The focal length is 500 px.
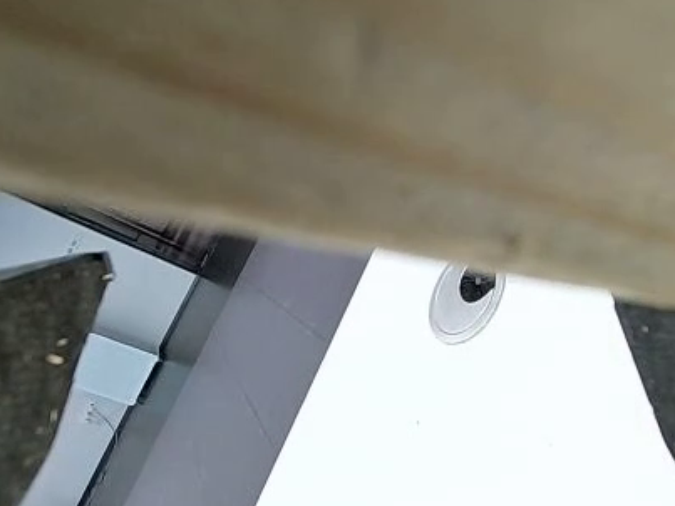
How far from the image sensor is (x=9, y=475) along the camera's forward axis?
7.7cm

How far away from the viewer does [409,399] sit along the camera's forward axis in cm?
32.4

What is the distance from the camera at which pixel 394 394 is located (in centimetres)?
34.2

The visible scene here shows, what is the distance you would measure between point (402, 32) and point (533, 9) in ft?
0.038

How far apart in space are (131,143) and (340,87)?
0.017 metres

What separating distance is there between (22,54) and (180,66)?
0.036 ft

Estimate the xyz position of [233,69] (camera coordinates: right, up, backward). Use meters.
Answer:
(-0.008, 0.014, -0.041)

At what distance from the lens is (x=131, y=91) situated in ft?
0.134

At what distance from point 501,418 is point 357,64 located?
242 mm

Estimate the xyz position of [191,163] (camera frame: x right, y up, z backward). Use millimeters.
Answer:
(-12, 7, -43)

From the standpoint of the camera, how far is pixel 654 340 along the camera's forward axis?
2.80 inches

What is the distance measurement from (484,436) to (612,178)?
24.3 cm

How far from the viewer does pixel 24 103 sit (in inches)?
1.61

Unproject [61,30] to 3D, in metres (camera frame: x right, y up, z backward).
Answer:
(-0.020, 0.016, -0.039)

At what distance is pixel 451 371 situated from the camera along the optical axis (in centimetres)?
29.8

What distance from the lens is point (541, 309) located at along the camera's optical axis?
25.5cm

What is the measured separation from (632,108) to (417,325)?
0.330 m

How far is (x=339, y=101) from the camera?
0.138 feet
